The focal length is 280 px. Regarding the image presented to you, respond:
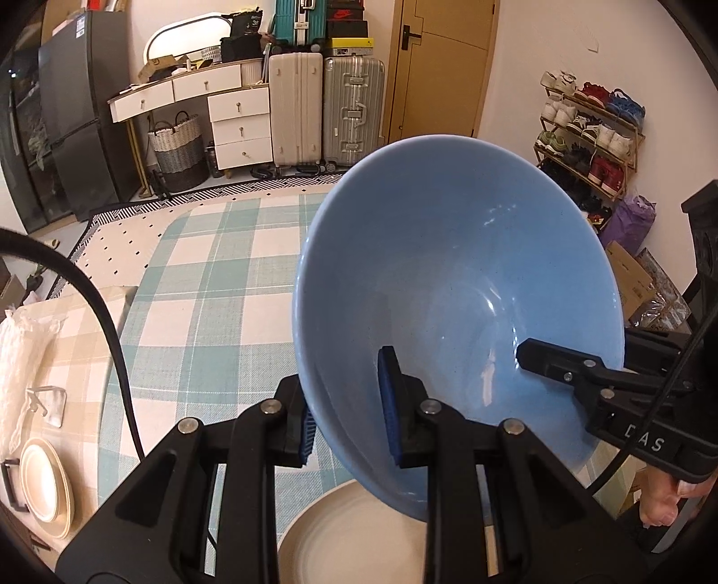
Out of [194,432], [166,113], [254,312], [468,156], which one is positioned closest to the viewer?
[194,432]

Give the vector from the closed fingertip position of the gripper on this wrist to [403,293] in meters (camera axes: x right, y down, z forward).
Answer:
(0.034, -0.026, 0.042)

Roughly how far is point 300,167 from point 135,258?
4.434 feet

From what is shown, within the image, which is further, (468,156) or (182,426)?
(468,156)

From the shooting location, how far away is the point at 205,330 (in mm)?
397

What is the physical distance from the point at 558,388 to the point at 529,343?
42mm

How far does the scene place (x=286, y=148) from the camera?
182.5 cm

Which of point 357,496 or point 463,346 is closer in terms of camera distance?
point 463,346

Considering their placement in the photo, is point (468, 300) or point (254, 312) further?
point (254, 312)

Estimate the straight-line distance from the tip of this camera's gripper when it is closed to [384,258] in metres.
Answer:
0.060

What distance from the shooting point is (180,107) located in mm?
1524

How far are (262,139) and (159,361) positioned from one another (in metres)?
1.831

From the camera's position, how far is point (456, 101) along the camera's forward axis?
2251 mm

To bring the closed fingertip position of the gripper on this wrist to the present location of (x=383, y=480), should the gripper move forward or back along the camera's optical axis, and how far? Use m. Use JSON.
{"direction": "back", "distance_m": 0.059}

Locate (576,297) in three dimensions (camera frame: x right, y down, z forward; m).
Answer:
(0.164, 0.013, 0.149)

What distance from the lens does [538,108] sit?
5.412ft

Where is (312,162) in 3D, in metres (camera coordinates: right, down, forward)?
(-0.288, -0.894, 1.957)

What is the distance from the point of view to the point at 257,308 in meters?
0.436

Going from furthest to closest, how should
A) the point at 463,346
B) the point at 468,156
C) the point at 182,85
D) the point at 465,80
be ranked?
the point at 465,80, the point at 182,85, the point at 463,346, the point at 468,156

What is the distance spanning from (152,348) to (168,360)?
1.82 inches

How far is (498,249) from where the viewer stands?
0.602 feet

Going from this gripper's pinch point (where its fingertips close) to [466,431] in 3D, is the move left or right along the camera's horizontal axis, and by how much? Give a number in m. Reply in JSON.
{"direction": "right", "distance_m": 0.032}

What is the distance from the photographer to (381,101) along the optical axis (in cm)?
167.2

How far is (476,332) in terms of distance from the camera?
0.184 m

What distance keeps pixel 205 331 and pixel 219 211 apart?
14.69 inches

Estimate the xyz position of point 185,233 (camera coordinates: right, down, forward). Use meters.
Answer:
(-0.400, -0.113, 0.574)

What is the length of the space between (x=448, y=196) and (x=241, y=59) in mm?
2009
